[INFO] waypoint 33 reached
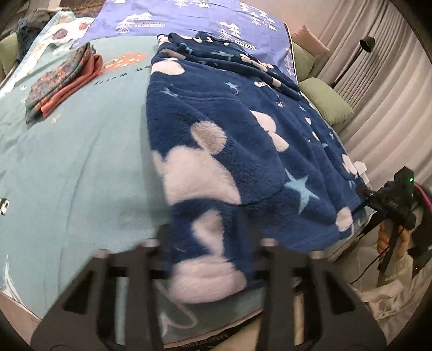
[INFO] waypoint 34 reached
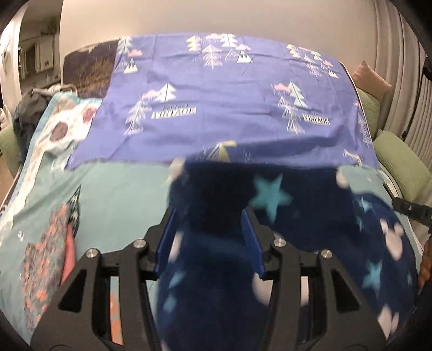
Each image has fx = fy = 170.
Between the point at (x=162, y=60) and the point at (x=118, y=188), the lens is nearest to the point at (x=118, y=188).
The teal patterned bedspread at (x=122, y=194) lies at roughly 27.9 centimetres from the camera.
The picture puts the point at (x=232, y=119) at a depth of 52.2 centimetres.
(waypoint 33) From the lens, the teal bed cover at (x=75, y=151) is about 12.5 centimetres away.
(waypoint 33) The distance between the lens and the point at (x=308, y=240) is 12.2 centimetres.
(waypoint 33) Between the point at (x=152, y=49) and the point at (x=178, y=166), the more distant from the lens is the point at (x=152, y=49).
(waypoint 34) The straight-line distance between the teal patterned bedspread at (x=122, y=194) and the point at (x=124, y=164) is 9.5 centimetres.
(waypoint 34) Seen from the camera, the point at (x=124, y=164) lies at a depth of 34.7 centimetres.
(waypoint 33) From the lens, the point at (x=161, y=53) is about 23.6 centimetres away.
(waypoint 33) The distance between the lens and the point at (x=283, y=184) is 13.0 centimetres.
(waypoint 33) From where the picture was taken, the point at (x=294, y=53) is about 99.8 centimetres away.
